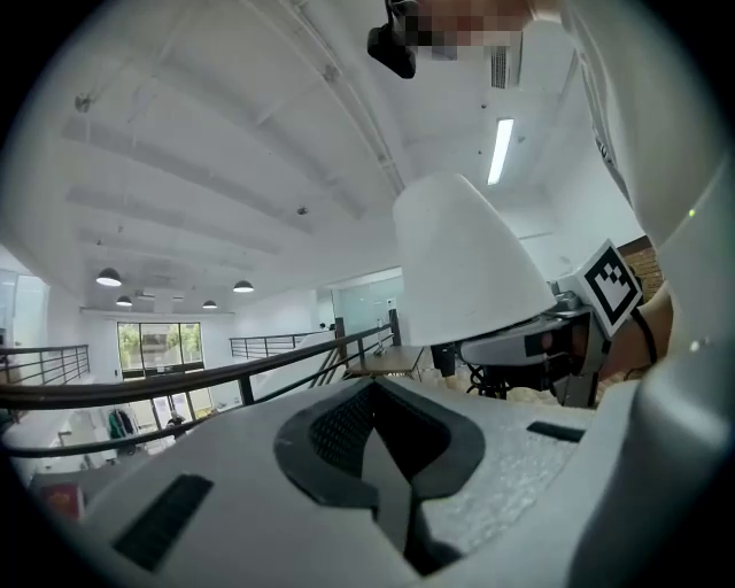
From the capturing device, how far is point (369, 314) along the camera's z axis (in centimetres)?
627.1

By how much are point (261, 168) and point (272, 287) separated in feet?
13.163

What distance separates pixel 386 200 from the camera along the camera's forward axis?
383.9cm

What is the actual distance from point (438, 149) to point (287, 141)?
7.877 ft

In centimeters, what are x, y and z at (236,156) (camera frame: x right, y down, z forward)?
(-218.8, -221.9, 199.2)

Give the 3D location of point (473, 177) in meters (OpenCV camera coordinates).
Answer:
(2.163, -2.370, 2.897)

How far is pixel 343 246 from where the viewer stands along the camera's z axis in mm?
4450

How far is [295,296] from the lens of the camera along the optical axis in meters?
5.275

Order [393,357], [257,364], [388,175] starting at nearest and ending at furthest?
[257,364] < [393,357] < [388,175]

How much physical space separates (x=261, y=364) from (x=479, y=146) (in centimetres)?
406.3

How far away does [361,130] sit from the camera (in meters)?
1.832

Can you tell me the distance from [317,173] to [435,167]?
2.189 meters

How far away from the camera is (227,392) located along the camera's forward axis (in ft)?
19.501

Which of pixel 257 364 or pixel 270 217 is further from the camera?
pixel 270 217

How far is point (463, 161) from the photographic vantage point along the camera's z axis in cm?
251.1

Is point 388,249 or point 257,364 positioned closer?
point 257,364

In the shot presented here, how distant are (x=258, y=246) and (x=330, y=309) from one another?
11.155ft

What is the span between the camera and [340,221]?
15.006 feet

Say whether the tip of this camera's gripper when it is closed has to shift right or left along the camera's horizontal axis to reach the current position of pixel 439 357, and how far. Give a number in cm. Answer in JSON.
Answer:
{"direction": "right", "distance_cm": 91.8}

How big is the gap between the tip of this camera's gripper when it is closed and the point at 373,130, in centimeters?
274.4

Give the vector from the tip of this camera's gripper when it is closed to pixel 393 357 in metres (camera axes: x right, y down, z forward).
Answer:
(0.277, 0.734, 1.862)

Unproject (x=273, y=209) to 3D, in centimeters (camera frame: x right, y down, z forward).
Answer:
(-226.0, -194.7, 359.4)

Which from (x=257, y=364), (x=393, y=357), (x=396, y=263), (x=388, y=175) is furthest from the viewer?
(x=396, y=263)

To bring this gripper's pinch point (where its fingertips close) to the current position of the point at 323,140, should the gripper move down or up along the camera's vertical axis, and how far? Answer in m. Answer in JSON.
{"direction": "up", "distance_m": 2.384}

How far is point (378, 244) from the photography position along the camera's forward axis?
406.7 centimetres

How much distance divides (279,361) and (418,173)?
3632 mm

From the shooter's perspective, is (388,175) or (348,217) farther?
(348,217)
